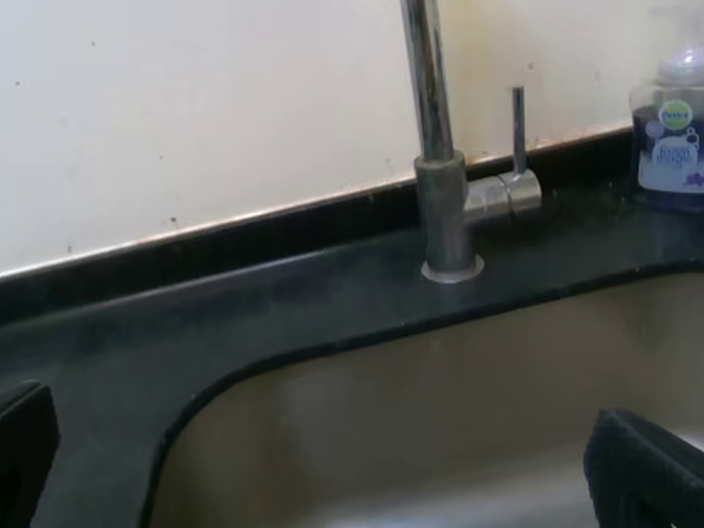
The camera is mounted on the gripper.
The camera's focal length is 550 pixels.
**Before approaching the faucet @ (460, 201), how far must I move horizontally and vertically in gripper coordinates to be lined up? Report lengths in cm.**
Right: 9.0cm; down: 8.6cm.

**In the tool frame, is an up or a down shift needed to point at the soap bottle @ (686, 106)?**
Down.

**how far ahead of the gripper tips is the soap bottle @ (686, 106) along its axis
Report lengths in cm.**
~31.5cm.

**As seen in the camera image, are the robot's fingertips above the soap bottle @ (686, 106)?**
No.

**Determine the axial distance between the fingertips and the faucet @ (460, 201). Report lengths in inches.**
~10.6in.

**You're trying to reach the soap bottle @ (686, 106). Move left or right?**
Right.

